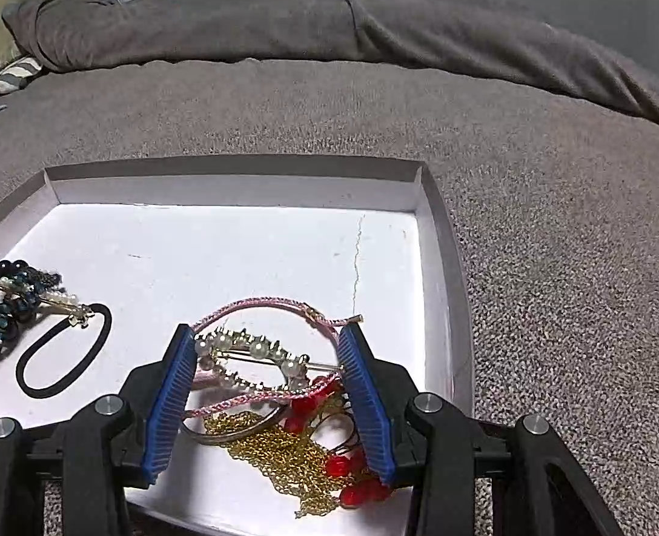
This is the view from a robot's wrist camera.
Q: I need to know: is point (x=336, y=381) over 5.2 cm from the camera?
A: Yes
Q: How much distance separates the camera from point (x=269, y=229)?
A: The camera is 21.4 cm from point (x=269, y=229).
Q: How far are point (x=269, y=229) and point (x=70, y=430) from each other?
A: roughly 16.6 cm
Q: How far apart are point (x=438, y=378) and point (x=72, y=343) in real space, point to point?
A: It comes to 16.7 cm.
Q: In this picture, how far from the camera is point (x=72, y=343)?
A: The depth is 15.0 cm.
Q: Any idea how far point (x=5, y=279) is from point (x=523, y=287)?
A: I'd say 28.6 cm.
